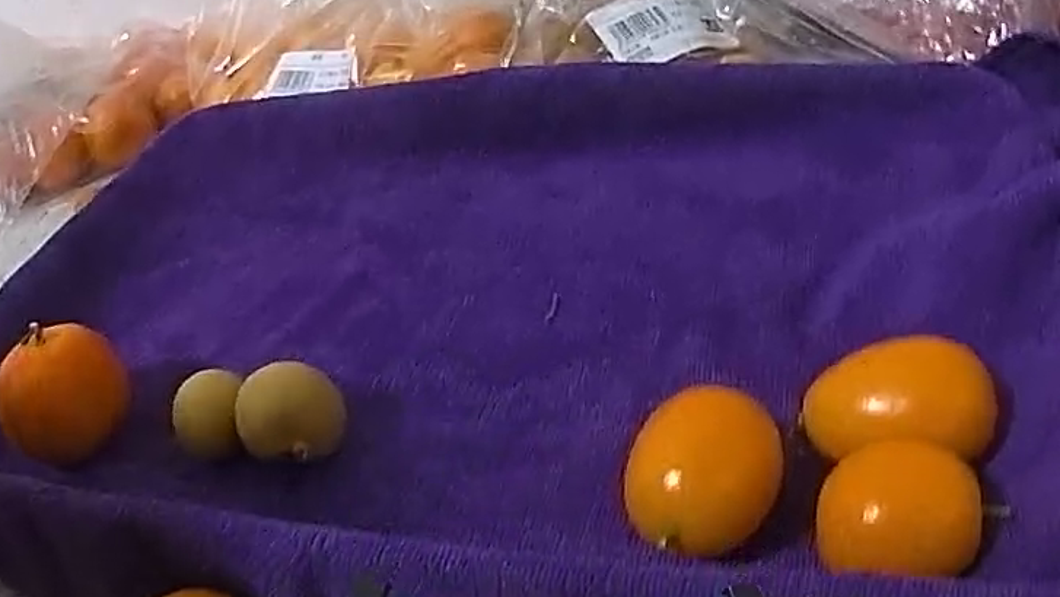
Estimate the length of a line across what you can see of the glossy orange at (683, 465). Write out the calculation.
Real size ≈ 3.1 cm
Endpoints: (629, 453), (778, 488)
Apparent size = sqrt((778 - 629)^2 + (488 - 453)^2) = 153 px
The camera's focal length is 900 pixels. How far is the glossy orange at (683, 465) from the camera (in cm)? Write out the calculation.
Distance = focal length * real size / apparent size = 900 * 3.1 / 153 = 18.2 cm
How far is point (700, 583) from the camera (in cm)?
14.4
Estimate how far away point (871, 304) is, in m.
0.228
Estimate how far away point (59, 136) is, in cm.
39.8
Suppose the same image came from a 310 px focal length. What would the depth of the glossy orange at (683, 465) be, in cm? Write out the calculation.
Distance = focal length * real size / apparent size = 310 * 3.1 / 153 = 6.3 cm
